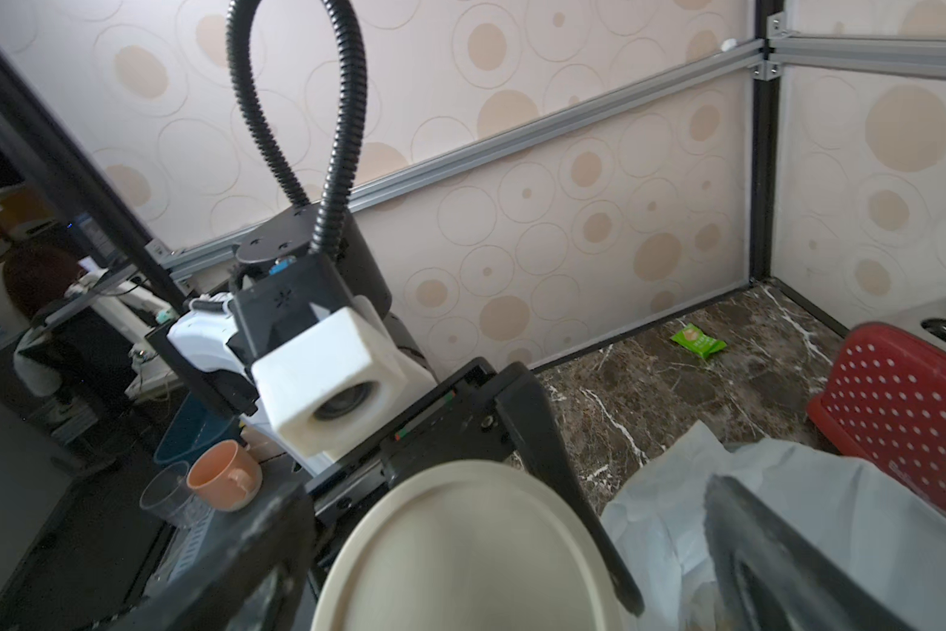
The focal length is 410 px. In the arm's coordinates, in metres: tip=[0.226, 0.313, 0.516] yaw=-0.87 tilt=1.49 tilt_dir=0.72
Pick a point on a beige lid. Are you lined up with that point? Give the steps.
Beige lid: pixel (472, 553)
Going straight down, the gripper lands at: (541, 569)
Gap right in the picture ≈ -0.019 m
Gap up in the picture ≈ 0.004 m
Picture right, in the arm's axes = (cos(yaw), sin(yaw)) = (cos(-0.87), sin(-0.87)) = (0.645, -0.764)
Picture up, in the arm's axes = (-sin(yaw), cos(yaw)) = (0.764, 0.645)
Move = gap right × picture right + gap up × picture up = -0.019 × (0.645, -0.764) + 0.004 × (0.764, 0.645) = (-0.009, 0.017) m
Target = tip + move = (0.226, 0.313) + (-0.009, 0.017) = (0.217, 0.330) m
Length of the move = √((-0.009)² + 0.017²) = 0.019 m
Lined up (within 0.02 m)? 0.019 < 0.02, so yes
